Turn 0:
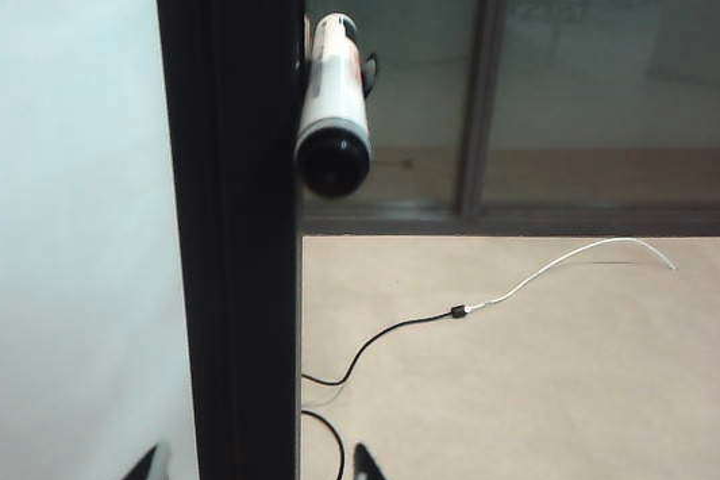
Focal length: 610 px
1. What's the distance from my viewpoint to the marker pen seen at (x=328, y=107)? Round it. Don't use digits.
five inches
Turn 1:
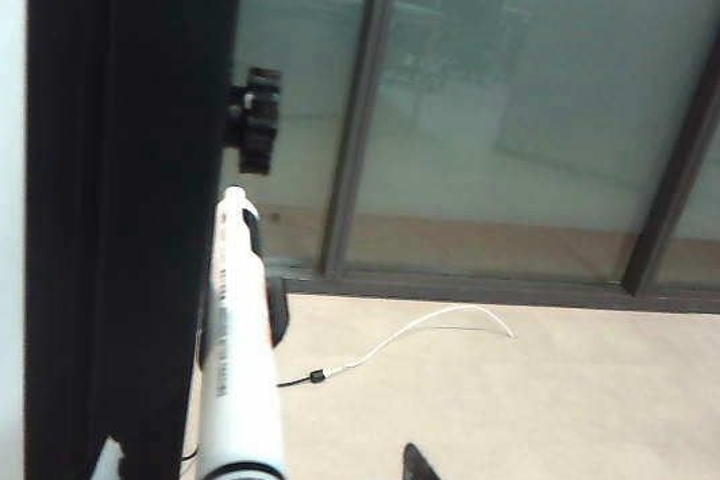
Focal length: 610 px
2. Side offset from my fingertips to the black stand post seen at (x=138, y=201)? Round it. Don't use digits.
one inch to the left
